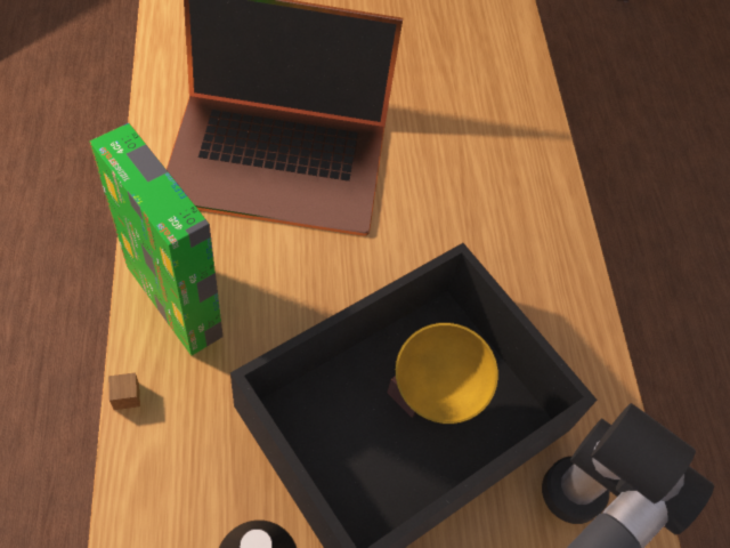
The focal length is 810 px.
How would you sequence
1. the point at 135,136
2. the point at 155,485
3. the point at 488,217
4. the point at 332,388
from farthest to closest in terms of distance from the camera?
the point at 488,217 → the point at 332,388 → the point at 155,485 → the point at 135,136

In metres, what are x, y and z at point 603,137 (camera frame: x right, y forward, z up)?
(0.713, 2.418, 0.406)

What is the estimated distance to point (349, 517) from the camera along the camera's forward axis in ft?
3.644

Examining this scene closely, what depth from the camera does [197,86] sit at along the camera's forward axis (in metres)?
1.442

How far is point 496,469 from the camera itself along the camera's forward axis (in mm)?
1044

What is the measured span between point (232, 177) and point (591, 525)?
82.2cm

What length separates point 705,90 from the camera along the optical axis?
100.89 inches

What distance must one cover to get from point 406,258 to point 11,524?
3.409 feet

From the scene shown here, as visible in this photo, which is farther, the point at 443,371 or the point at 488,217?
the point at 488,217

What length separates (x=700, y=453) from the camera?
192.7 cm

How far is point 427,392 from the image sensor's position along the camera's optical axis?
1.158m

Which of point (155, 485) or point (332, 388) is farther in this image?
point (332, 388)

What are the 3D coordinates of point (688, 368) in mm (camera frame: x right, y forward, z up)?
(815, 2043, -237)

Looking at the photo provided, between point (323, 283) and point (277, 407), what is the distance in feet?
0.728

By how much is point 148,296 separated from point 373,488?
45.0cm

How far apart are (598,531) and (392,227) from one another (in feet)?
2.180

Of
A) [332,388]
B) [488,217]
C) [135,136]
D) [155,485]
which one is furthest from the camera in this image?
[488,217]

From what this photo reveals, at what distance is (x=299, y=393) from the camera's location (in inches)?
47.13

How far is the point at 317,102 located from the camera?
4.728ft

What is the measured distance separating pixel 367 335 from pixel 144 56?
0.704m

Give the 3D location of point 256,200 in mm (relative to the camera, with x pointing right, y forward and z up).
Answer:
(-182, 1357, 123)

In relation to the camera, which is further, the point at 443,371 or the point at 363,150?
the point at 363,150

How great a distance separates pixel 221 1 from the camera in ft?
4.302
